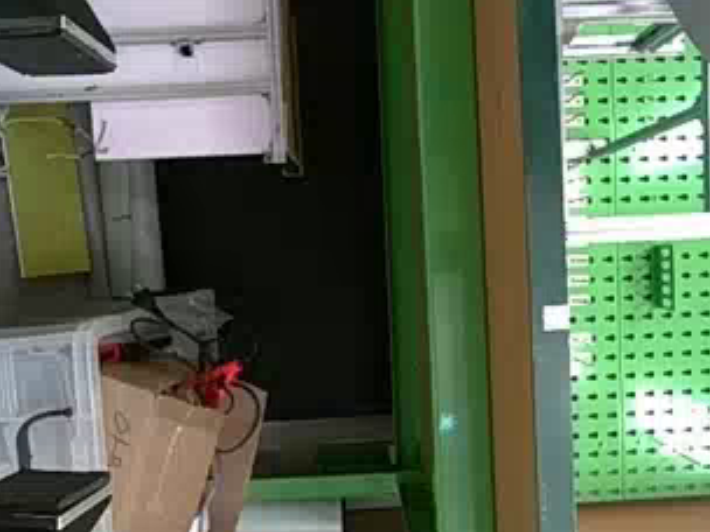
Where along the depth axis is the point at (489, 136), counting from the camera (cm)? 46.8 centimetres
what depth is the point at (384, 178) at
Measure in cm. 119.8 centimetres
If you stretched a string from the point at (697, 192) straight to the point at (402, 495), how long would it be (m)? 1.047 metres
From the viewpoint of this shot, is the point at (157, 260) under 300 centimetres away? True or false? true
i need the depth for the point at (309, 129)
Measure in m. 1.295 metres
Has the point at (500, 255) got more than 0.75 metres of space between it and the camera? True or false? false
